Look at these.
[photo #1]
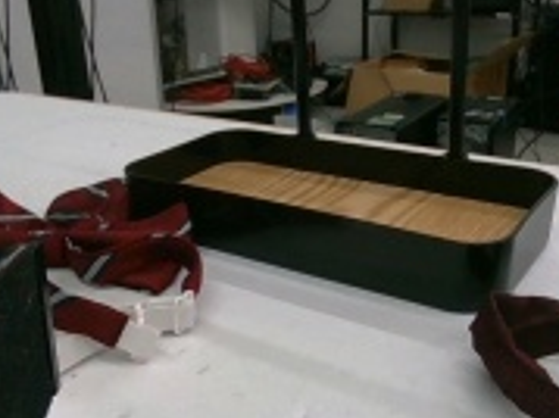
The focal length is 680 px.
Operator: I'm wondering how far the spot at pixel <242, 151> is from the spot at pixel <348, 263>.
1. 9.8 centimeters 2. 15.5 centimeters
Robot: 2. 15.5 centimeters
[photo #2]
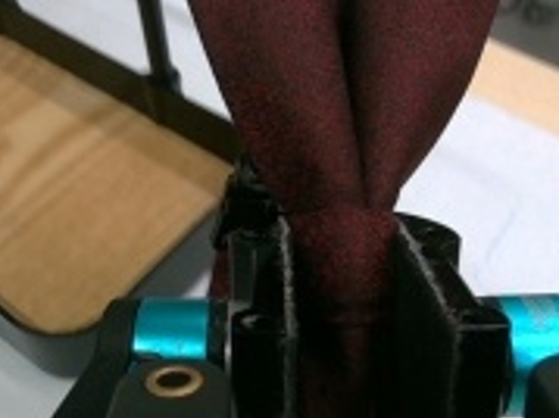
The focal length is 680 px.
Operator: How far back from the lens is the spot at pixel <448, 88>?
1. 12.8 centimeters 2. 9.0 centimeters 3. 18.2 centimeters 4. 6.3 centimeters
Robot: 2. 9.0 centimeters
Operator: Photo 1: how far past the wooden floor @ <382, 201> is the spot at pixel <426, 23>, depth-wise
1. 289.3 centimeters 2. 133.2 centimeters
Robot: 1. 289.3 centimeters
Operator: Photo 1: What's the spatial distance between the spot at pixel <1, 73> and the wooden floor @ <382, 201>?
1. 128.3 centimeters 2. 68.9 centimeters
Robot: 1. 128.3 centimeters
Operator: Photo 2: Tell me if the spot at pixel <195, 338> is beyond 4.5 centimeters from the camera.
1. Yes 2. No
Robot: 1. Yes
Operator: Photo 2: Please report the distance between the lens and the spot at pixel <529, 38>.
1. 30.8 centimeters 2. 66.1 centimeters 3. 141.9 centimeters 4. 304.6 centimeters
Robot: 3. 141.9 centimeters
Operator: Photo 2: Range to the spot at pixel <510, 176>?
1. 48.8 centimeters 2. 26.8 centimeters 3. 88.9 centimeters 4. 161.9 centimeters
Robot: 2. 26.8 centimeters
